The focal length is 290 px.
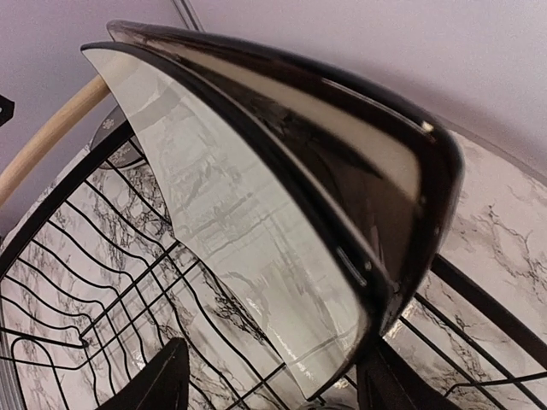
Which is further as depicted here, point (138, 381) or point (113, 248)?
point (113, 248)

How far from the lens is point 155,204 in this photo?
380 millimetres

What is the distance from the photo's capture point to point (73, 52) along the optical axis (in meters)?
0.48

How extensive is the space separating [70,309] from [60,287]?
5.1 cm

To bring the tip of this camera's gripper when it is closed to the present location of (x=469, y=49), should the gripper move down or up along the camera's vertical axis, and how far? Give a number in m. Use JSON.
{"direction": "up", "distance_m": 0.212}

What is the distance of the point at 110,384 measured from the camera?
26.0cm

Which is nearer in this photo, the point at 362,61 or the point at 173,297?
the point at 173,297

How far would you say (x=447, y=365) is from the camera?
0.19 m

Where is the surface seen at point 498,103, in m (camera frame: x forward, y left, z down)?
(0.243, -0.258, -0.110)

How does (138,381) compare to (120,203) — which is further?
(120,203)

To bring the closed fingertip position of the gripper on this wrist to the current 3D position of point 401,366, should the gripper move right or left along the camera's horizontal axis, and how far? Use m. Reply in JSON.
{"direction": "right", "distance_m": 0.036}

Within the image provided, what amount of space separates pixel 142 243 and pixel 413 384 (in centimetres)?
35.4

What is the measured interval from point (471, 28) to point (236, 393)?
16.45 inches

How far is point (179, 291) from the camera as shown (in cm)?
30.1

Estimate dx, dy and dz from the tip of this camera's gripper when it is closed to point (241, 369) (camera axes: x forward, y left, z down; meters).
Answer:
(0.147, 0.024, 0.101)

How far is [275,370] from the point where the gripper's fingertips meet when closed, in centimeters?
16.8

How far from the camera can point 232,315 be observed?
0.27 m

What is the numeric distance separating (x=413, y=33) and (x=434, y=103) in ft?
0.32

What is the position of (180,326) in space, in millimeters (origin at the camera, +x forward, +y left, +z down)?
(278, 88, 128)

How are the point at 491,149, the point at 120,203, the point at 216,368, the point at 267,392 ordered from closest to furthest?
1. the point at 267,392
2. the point at 216,368
3. the point at 491,149
4. the point at 120,203

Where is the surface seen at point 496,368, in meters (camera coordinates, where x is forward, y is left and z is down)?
(0.170, -0.196, 0.141)

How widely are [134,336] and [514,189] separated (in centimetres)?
45.3

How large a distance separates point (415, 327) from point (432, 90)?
0.28 m

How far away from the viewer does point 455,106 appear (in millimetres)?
296

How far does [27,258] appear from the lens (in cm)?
42.4

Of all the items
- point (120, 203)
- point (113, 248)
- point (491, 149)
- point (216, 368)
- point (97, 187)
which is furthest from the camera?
point (97, 187)

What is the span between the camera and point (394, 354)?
7.3 centimetres
